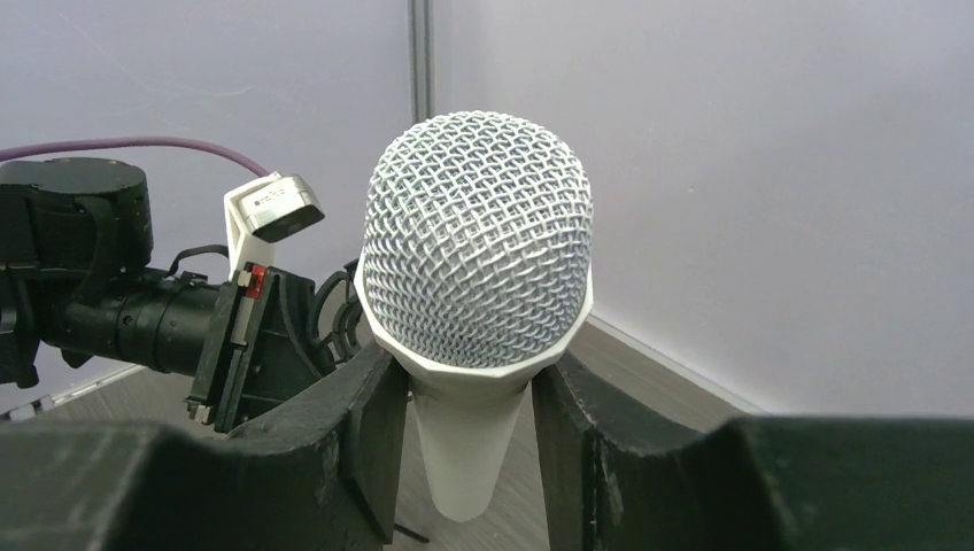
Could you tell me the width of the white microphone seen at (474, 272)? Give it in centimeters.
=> approximately 4.4 centimetres
